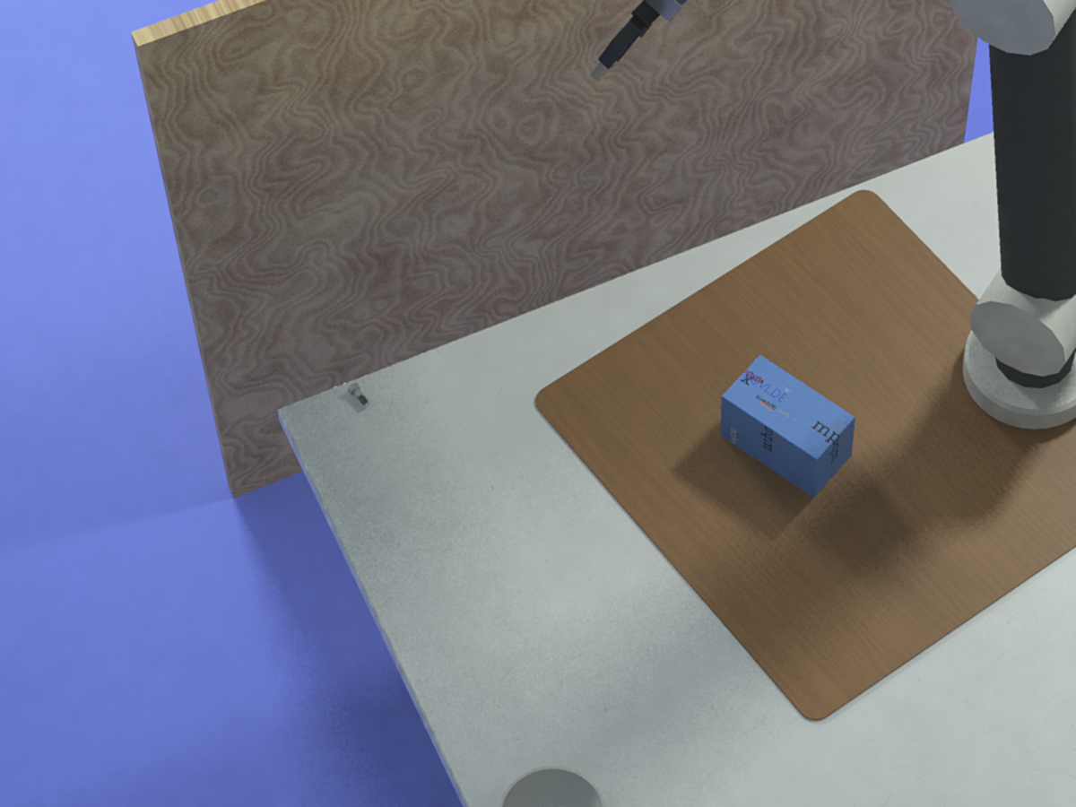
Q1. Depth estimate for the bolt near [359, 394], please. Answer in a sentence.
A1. Its depth is about 343 cm.

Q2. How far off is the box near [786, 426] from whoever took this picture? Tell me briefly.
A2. 332 cm.

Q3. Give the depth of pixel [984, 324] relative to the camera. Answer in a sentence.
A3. The camera is 330 cm from pixel [984, 324].

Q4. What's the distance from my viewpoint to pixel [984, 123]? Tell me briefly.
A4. About 436 cm.

